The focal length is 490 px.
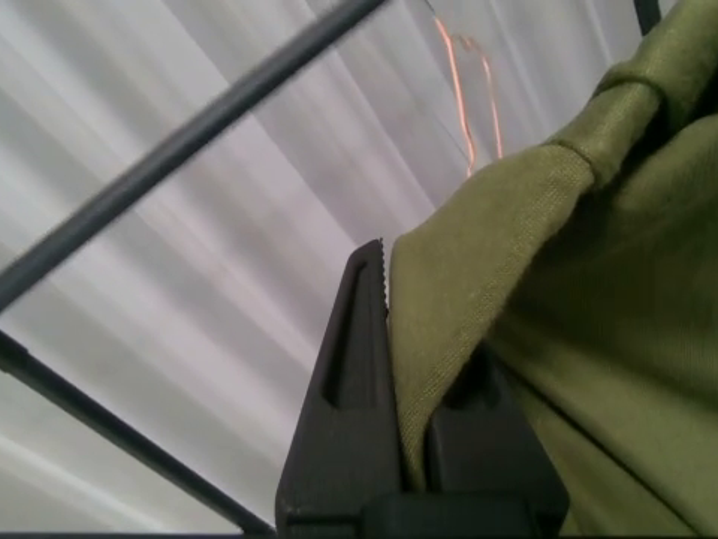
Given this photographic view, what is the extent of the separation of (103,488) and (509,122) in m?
1.355

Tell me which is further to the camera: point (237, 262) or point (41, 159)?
point (237, 262)

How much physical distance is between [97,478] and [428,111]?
1173 mm

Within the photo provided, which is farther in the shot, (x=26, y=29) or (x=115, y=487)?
(x=115, y=487)

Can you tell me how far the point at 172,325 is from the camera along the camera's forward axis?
1080 mm

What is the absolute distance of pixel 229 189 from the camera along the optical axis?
1.026m

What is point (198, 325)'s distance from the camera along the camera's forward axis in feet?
3.618

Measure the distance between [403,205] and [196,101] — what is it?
20.33 inches

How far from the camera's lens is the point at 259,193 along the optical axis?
41.55 inches

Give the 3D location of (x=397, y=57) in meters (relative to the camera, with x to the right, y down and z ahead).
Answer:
(0.084, -0.462, 1.059)

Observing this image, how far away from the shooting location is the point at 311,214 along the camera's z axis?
1109mm

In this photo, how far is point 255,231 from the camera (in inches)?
42.56

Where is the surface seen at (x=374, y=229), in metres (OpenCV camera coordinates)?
(0.039, -0.095, 1.166)

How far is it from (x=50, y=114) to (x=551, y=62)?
3.649 feet

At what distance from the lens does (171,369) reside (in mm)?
1121

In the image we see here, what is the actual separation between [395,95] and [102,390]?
36.01 inches

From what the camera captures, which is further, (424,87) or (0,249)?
(424,87)

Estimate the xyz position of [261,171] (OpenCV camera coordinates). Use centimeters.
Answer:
(-20.9, -21.0, 103.7)

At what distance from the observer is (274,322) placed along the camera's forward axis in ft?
3.831

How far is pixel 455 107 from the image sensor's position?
114.5cm

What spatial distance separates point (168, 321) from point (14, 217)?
14.08 inches
